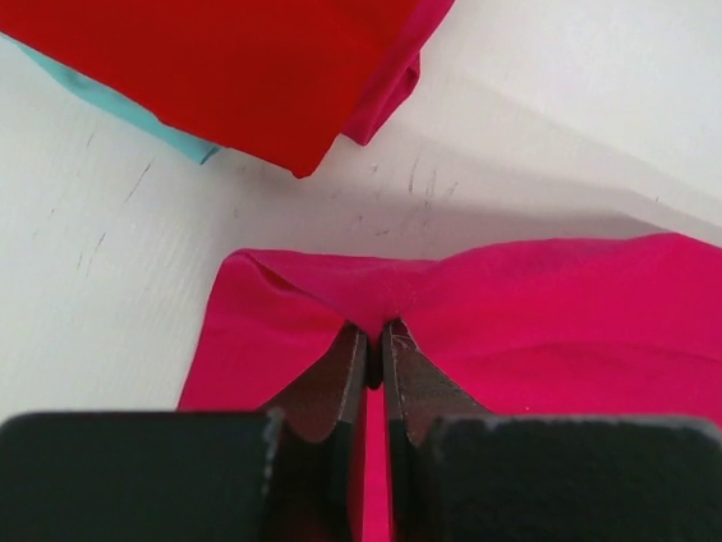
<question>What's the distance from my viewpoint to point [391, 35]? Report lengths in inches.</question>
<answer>8.0 inches</answer>
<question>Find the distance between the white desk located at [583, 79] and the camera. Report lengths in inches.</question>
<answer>9.9 inches</answer>
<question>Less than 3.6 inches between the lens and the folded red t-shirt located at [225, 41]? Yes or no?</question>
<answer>No</answer>
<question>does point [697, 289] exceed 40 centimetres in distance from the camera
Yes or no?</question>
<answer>No</answer>
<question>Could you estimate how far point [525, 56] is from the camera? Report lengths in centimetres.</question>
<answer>24.8 centimetres</answer>
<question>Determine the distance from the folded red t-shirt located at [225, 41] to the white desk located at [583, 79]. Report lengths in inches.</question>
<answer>7.0 inches</answer>
